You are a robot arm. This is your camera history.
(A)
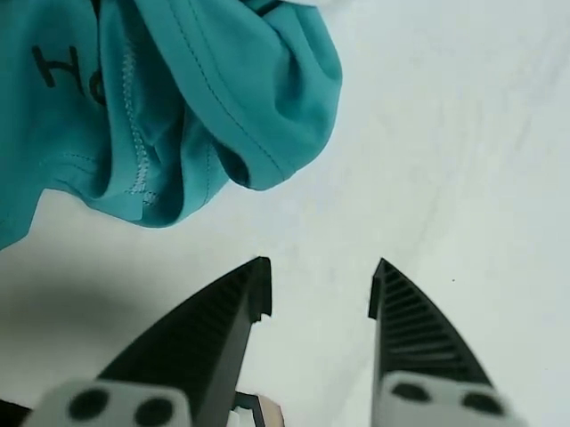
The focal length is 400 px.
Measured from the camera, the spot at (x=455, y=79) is 18.5 cm away.
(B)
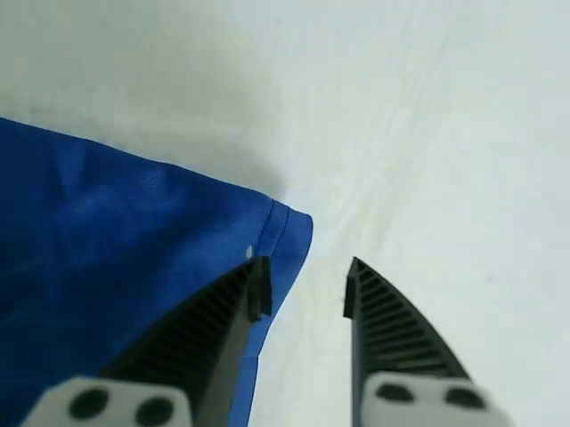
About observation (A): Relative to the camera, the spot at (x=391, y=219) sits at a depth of 20.4 cm.
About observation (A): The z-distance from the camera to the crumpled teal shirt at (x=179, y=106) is 15.9 cm.
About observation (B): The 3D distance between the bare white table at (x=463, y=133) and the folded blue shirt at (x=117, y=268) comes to 16.3 cm.
